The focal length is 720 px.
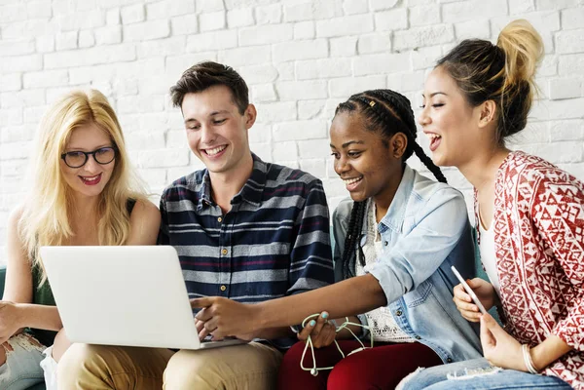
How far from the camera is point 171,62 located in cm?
305

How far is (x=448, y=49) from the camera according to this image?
272 cm

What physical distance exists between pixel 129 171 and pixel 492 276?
116cm

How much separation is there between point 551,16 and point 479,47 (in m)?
1.06

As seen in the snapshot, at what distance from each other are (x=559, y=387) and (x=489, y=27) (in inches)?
63.8

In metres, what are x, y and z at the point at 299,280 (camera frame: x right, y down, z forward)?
(0.02, 0.22, 1.86)

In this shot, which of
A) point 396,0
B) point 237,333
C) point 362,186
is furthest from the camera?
point 396,0

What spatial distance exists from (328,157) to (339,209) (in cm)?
76

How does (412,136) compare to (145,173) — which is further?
(145,173)

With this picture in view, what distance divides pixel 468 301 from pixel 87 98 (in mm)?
1289

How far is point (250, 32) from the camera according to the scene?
2.95 metres

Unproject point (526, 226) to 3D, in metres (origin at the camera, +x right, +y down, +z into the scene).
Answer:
(0.47, 0.06, 1.46)

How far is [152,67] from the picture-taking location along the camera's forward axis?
308 cm

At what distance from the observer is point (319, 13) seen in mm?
2859

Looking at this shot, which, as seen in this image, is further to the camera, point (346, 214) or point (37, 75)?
point (37, 75)

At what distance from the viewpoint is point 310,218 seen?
193cm

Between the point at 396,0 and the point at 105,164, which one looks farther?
the point at 396,0

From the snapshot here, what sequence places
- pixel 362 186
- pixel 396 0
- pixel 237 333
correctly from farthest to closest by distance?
pixel 396 0, pixel 362 186, pixel 237 333

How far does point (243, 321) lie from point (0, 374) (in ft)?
2.70

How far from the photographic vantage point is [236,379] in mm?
1650

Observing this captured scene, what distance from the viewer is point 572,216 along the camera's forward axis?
139 centimetres

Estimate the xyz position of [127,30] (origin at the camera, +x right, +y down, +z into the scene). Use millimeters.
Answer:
(-715, -711, 3113)

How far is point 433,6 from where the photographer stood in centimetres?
272
